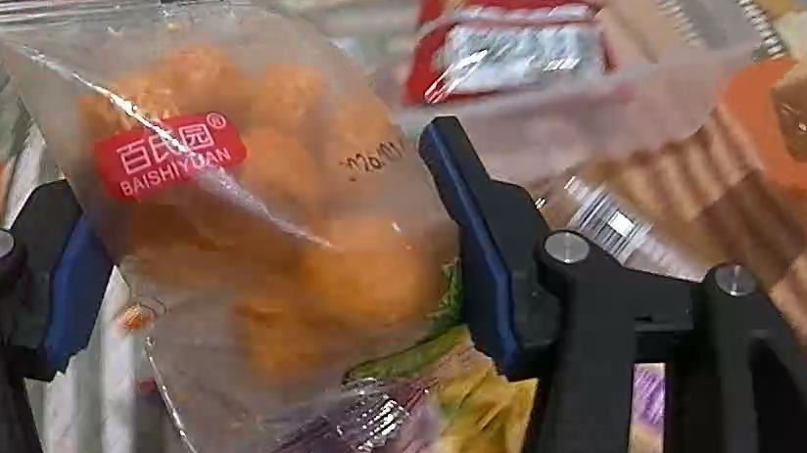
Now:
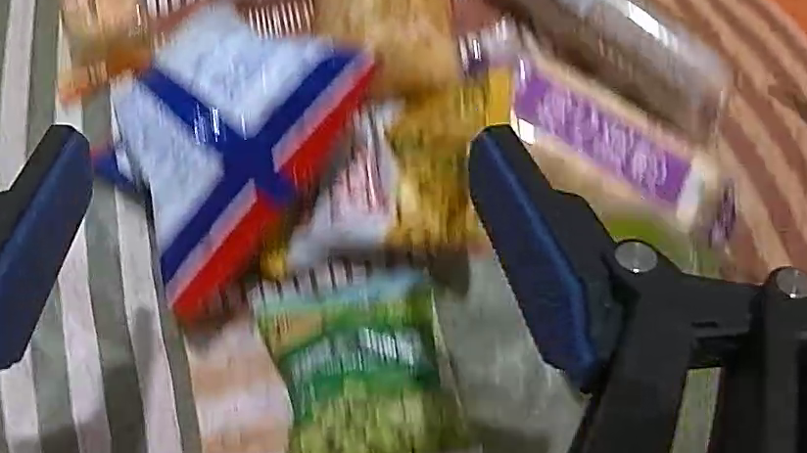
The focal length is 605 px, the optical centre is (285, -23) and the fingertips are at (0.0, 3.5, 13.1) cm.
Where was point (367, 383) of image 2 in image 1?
out of view
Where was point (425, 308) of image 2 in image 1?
out of view
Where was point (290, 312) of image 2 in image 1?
out of view
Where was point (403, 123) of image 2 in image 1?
[451, 385]
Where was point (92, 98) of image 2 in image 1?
[140, 321]
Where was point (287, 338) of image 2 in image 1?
out of view
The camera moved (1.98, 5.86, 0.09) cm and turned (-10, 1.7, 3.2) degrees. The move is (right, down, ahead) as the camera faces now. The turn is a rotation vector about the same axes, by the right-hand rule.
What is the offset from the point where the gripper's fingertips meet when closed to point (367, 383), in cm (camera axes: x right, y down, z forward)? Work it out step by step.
Same point in image 1: out of view, so can't triangulate
Estimated depth ≈ 14.5 cm
Right of the camera ≈ 2.4 cm
Down from the camera ≈ 11.8 cm
From the fingertips = (right, down, depth) − fingertips = (2.4, 11.8, 14.5) − (0.0, 3.5, 13.1) = (2.4, 8.3, 1.4) cm
Would the fingertips close on that exact spot? no
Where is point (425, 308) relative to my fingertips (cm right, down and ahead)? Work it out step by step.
Same point in image 1: out of view, so can't triangulate
Estimated depth ≈ 16.5 cm
Right of the camera ≈ 4.4 cm
Down from the camera ≈ 10.4 cm
From the fingertips = (right, down, depth) − fingertips = (4.4, 10.4, 16.5) − (0.0, 3.5, 13.1) = (4.4, 6.9, 3.4) cm
Would the fingertips close on that exact spot? no
